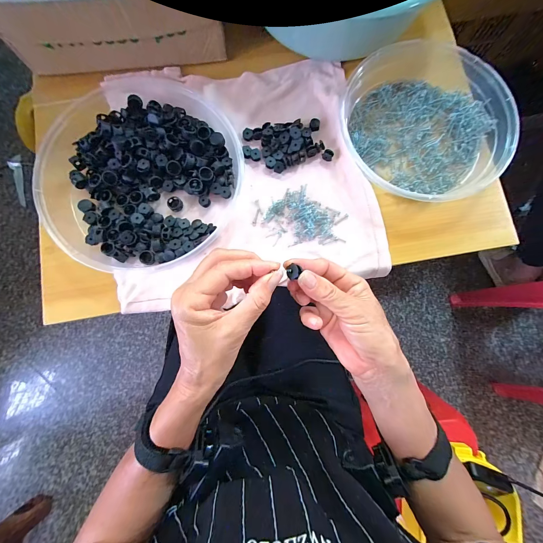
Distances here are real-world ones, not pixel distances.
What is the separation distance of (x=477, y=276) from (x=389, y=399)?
0.825 metres

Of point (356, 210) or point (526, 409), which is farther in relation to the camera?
point (526, 409)

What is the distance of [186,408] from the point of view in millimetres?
214

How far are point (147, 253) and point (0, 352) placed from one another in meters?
0.917

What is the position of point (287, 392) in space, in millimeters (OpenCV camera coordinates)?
(25, 190, 389)

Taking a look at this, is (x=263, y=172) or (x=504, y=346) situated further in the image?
(x=504, y=346)

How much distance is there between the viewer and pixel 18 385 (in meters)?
0.774

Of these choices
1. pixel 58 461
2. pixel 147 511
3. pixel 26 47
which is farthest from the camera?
pixel 58 461

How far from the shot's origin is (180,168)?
0.301 metres

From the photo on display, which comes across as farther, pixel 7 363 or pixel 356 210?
pixel 7 363

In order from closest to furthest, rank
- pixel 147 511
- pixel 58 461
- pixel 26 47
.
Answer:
1. pixel 147 511
2. pixel 26 47
3. pixel 58 461

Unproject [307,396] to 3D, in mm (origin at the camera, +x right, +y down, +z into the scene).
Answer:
(55, 193, 383)

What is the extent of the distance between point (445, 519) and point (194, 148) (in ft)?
1.553

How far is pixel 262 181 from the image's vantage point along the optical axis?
0.320 metres

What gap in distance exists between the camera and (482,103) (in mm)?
312

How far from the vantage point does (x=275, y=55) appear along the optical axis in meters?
0.355

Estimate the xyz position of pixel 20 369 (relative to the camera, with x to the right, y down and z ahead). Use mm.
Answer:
(-797, 312, 789)

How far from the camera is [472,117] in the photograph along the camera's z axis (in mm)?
313

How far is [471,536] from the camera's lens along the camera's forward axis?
23.3 cm

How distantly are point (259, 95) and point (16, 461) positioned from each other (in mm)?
1166

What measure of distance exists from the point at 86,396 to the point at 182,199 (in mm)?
809

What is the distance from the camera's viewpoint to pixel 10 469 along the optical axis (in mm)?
737

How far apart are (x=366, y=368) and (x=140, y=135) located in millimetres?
360
